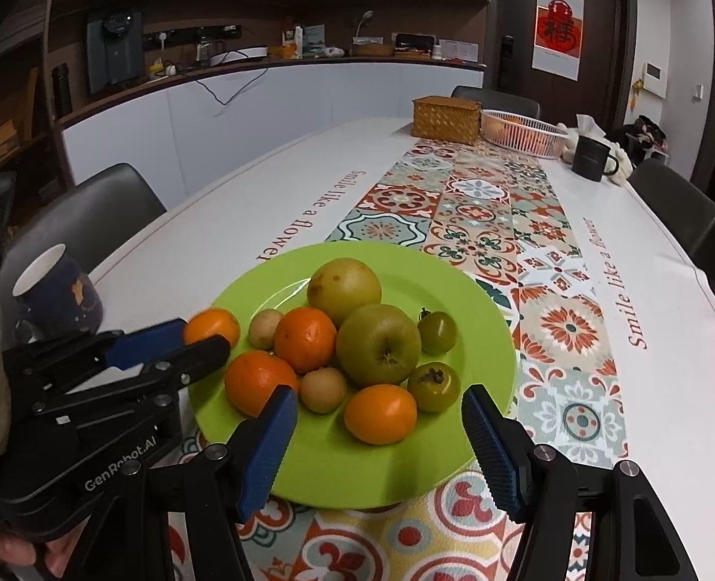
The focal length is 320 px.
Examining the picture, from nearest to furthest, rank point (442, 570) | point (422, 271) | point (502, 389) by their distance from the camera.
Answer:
1. point (442, 570)
2. point (502, 389)
3. point (422, 271)

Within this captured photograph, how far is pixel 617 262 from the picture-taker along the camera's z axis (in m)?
0.303

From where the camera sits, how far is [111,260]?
33.0 centimetres

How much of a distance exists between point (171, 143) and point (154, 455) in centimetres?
109.5

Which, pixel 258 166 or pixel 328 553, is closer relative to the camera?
pixel 328 553

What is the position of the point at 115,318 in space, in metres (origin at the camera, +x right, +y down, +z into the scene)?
(-0.247, 0.025, 0.250)

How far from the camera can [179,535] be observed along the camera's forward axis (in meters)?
0.115

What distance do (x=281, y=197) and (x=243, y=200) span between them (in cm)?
5.9

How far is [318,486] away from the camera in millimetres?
130

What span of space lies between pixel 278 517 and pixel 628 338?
1.025ft

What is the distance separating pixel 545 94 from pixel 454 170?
6.148 ft

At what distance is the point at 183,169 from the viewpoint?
0.929 meters

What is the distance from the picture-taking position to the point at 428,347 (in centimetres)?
19.6

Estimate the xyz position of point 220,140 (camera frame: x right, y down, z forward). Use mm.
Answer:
(-534, -577, 1038)

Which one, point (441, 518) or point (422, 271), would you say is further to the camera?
point (422, 271)

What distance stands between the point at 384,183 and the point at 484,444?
1.393 ft

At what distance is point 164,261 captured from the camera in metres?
0.320

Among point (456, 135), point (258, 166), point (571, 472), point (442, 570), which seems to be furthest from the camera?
point (456, 135)

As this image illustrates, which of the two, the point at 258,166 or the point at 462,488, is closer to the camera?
the point at 462,488

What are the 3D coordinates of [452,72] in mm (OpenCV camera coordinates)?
(491, -1210, 1376)

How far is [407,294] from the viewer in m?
0.248

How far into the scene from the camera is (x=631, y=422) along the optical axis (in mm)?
149

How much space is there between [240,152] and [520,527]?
54.25 inches
